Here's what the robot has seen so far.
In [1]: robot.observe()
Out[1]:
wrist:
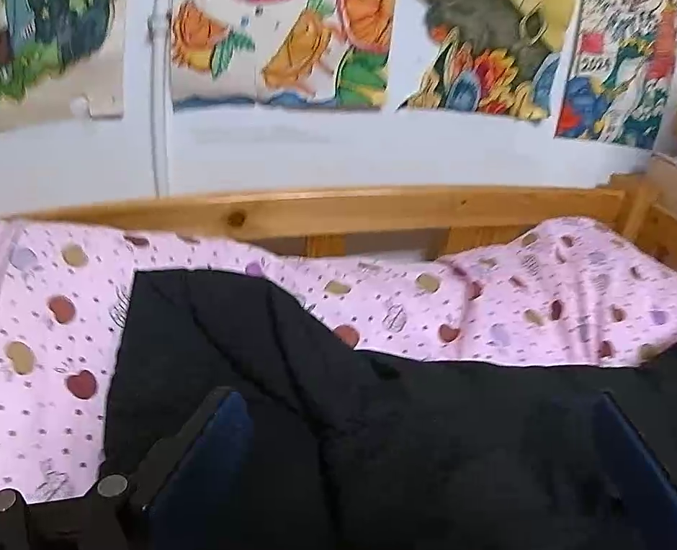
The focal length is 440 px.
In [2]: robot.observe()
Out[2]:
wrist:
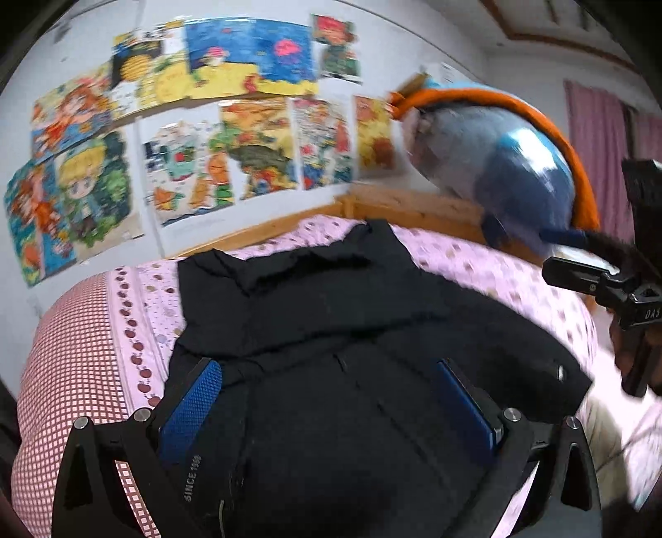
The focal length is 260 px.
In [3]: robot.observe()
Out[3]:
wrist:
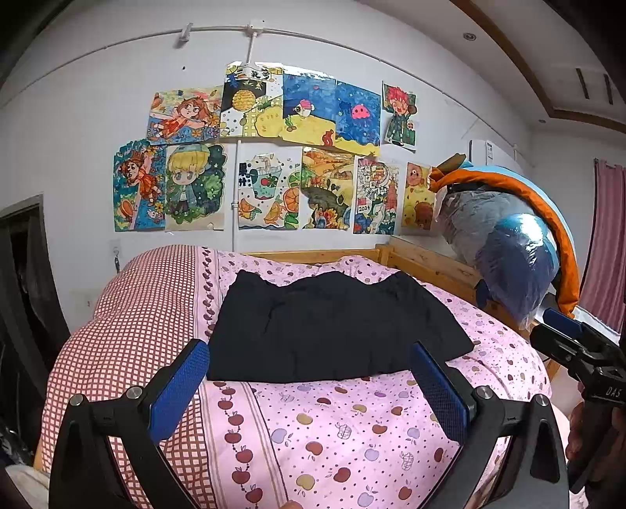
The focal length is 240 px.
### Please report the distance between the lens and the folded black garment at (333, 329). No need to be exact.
39 cm

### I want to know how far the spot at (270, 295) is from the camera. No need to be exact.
45 cm

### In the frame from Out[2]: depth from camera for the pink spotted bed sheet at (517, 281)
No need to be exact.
38 cm

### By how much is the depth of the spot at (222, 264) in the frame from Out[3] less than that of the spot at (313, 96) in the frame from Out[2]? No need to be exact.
13 cm

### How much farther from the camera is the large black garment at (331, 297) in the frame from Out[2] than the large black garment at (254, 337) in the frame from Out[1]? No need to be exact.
7 cm

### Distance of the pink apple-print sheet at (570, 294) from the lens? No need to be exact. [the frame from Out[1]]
37 cm

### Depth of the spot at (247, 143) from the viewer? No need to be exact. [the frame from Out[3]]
83 cm

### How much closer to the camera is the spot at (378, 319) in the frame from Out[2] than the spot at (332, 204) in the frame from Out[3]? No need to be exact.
75 cm

